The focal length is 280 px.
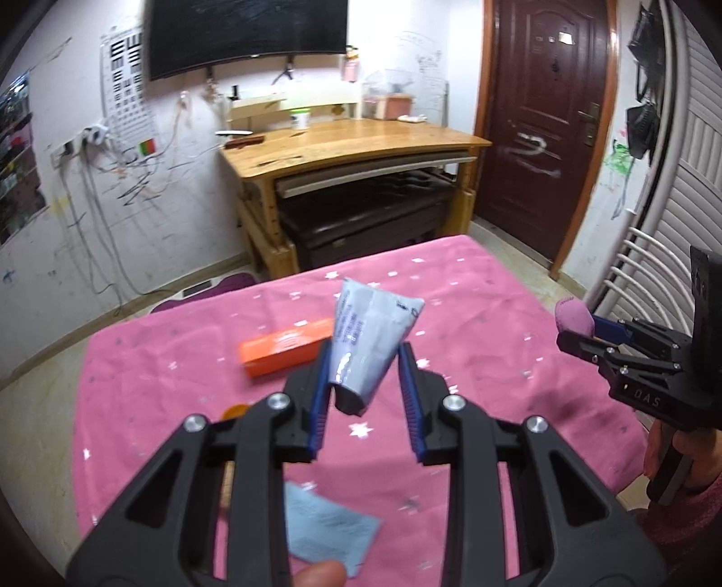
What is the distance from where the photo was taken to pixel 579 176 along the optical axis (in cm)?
118.5

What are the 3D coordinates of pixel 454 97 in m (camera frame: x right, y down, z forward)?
(0.650, -1.358, 1.606)

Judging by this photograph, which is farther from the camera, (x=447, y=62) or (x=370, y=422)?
(x=447, y=62)

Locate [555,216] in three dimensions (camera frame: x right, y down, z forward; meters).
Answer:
(1.218, -0.443, 1.438)

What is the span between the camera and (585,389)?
20.9cm

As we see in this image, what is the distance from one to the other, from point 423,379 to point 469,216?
146.7 centimetres

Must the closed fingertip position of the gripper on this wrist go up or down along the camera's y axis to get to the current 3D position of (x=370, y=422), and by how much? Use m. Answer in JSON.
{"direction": "down", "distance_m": 0.075}

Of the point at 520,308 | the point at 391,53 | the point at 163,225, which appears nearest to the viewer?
the point at 520,308

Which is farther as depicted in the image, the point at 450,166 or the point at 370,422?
the point at 450,166

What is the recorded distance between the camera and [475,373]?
0.778 feet

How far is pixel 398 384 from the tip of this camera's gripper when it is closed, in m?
0.116

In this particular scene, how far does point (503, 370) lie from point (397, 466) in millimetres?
137

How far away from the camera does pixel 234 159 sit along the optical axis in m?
0.789

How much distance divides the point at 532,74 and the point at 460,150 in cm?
89.3

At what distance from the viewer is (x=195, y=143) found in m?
1.001

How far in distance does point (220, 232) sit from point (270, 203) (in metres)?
0.722

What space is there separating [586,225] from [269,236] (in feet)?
5.480

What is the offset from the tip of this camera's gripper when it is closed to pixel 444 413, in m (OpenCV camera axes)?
(0.023, 0.002, -0.058)

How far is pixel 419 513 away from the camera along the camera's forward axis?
0.145 meters

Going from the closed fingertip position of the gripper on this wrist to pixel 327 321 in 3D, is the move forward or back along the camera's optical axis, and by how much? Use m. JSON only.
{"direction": "forward", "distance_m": 0.123}

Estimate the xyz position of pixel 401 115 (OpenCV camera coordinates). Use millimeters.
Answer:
(212, -976, 1377)

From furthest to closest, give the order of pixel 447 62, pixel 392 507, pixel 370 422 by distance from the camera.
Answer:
pixel 447 62
pixel 370 422
pixel 392 507

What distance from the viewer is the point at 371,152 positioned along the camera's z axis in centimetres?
82.6

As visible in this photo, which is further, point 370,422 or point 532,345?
point 532,345

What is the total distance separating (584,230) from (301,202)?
156.9 centimetres

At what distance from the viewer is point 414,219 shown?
123.1 cm

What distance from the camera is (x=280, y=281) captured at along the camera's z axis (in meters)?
0.326
